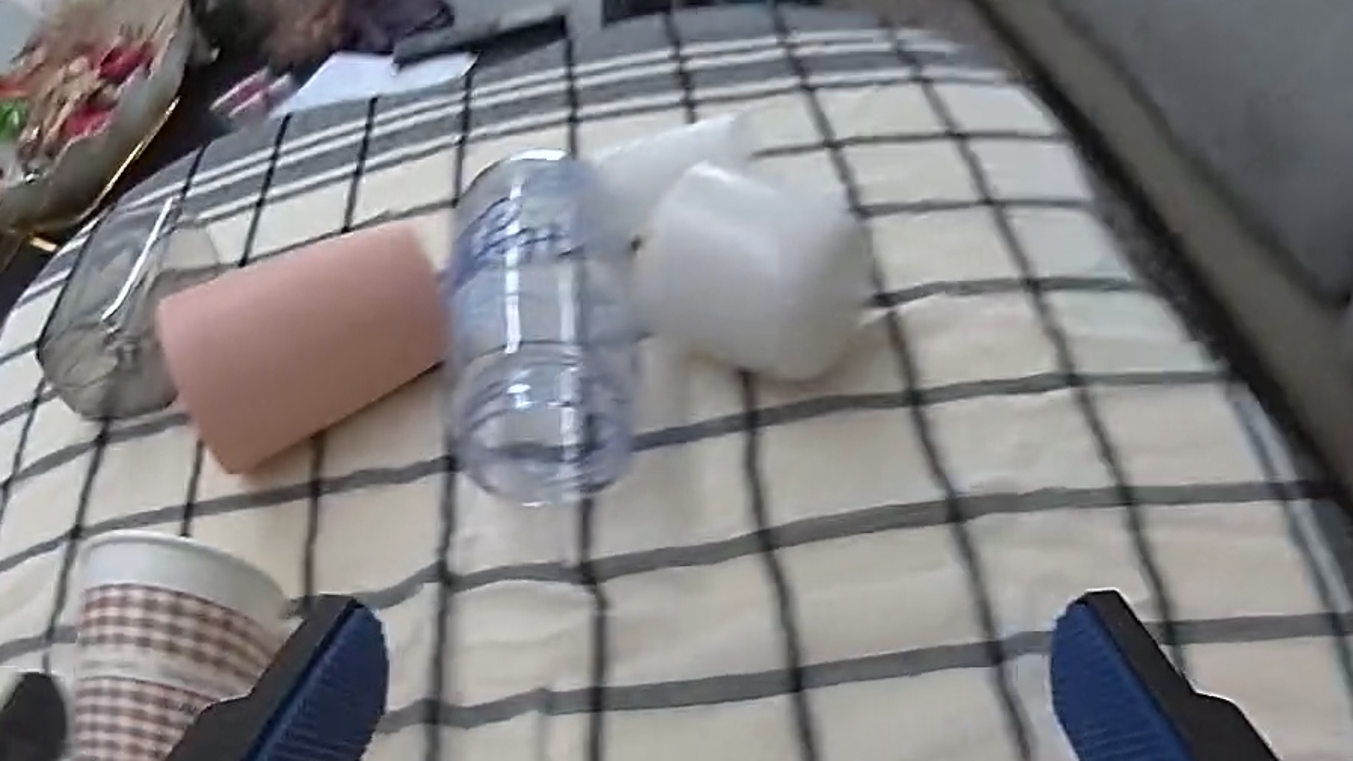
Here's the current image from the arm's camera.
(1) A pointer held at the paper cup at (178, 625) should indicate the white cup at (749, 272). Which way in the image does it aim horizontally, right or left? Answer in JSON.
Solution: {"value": "right"}
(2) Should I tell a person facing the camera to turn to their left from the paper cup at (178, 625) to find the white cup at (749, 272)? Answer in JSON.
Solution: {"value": "yes"}
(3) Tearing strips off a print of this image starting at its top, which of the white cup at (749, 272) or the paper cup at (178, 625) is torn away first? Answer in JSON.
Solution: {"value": "the white cup"}
